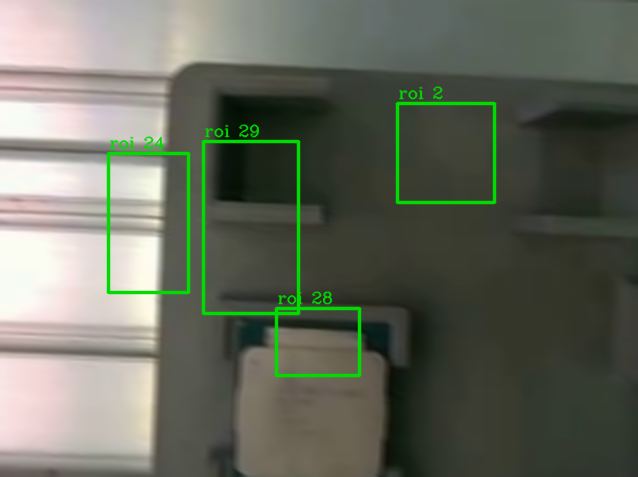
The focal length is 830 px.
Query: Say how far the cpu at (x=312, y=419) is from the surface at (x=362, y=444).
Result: about 0.016 m
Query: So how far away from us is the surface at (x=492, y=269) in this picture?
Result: about 0.255 m
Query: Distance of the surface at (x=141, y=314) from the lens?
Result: about 0.258 m
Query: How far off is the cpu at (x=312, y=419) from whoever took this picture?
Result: about 0.241 m
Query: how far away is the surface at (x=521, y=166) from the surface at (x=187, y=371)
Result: about 0.120 m
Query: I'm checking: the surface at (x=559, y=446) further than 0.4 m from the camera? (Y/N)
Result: N
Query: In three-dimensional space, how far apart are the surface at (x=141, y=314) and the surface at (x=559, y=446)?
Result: about 0.136 m
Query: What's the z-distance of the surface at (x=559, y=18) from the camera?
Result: about 0.258 m
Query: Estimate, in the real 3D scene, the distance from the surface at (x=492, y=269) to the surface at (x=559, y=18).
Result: about 0.082 m
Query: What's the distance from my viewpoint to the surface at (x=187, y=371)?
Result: about 0.253 m
